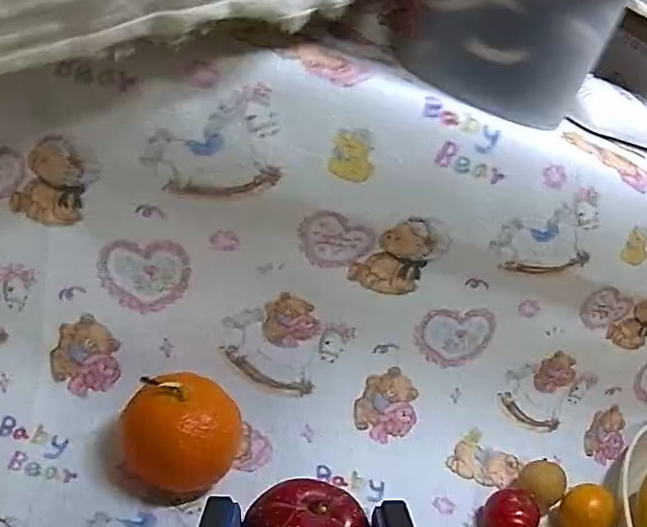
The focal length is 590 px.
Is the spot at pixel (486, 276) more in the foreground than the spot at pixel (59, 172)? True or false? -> False.
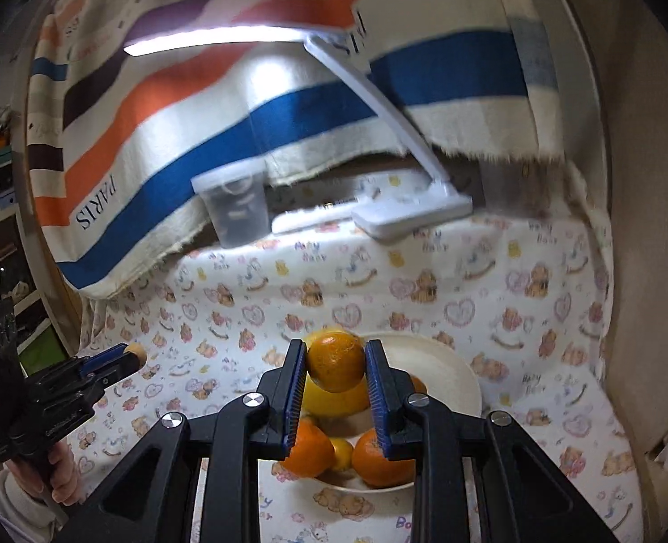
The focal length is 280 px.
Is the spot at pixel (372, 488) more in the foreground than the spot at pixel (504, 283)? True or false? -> True.
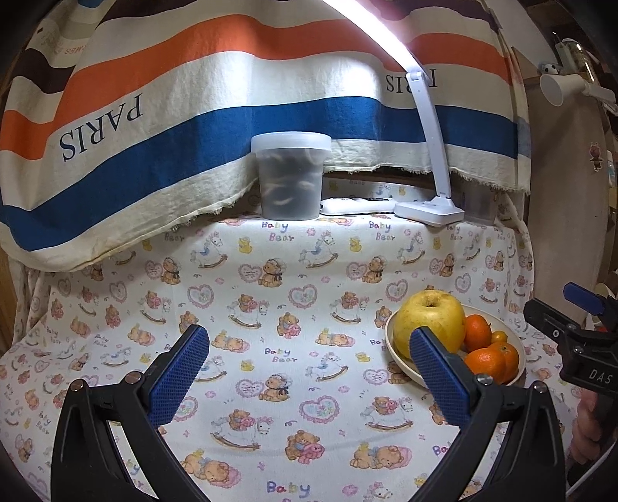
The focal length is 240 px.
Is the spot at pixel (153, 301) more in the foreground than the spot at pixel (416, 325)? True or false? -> False.
